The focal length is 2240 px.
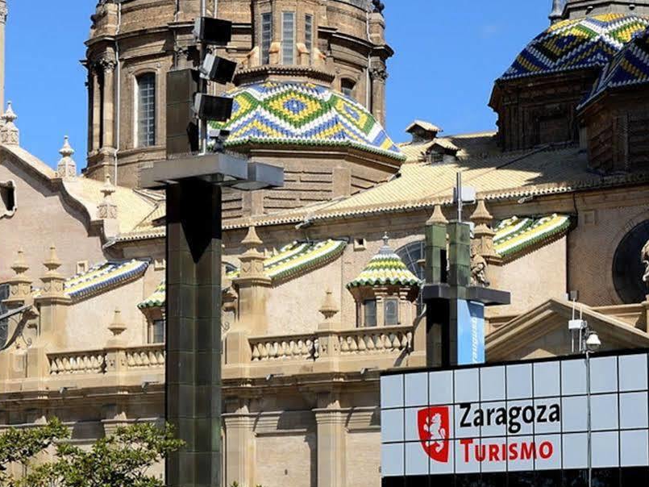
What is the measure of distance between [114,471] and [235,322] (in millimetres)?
39350

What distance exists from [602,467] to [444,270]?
861 cm

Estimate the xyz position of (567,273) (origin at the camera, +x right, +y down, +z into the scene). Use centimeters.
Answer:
(754, 94, 7047)

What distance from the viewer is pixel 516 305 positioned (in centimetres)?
6989

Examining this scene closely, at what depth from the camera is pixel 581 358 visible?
34.9 metres

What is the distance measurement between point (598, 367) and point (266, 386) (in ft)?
113

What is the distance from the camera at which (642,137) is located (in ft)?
235

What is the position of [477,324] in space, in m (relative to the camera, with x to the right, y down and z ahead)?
(2.91, 1.55, 43.09)

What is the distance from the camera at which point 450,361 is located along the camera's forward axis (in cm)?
4036

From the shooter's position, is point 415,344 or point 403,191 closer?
point 415,344

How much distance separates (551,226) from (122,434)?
40.0 meters

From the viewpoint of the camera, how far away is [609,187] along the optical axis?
6978cm

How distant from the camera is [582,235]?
70714 mm

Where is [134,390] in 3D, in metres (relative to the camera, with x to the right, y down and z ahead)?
(-6.11, 4.74, 71.82)

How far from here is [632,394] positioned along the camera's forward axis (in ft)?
112

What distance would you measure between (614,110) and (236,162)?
130 ft

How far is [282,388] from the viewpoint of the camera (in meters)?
67.9

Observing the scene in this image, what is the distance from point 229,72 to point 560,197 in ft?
126

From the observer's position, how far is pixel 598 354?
34628 millimetres
